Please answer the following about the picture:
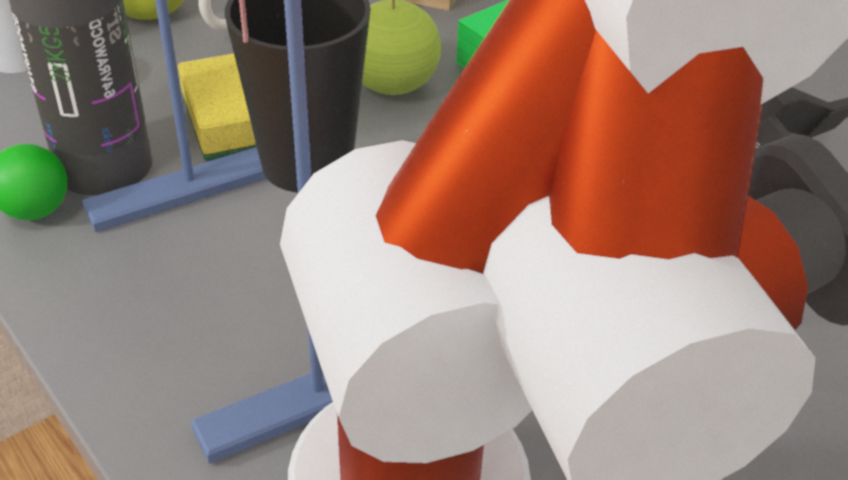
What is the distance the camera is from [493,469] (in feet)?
2.034

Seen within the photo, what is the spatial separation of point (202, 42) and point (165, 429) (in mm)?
441

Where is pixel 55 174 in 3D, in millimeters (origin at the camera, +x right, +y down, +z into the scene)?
(-269, -48, 792)

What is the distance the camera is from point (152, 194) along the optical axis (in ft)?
2.698

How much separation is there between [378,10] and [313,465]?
0.431 meters

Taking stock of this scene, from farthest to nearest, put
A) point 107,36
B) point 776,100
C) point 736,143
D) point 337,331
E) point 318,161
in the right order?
point 107,36
point 318,161
point 776,100
point 337,331
point 736,143

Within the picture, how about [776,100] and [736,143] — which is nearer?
[736,143]

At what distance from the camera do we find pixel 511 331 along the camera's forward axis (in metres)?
0.445

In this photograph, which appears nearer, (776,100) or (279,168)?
(776,100)

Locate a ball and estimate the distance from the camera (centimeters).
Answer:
[30, 182], 77.8 centimeters

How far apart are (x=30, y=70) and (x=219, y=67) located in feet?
0.573

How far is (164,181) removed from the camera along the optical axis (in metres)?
0.834

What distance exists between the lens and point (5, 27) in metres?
0.919

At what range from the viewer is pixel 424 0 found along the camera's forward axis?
1050 millimetres

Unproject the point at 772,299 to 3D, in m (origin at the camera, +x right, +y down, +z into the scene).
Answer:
(0.145, 0.025, 0.453)

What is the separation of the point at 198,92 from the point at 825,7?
584mm

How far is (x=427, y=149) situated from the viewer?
1.537 ft

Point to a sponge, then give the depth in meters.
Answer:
(216, 106), 0.868 meters

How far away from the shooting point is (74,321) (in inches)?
29.21
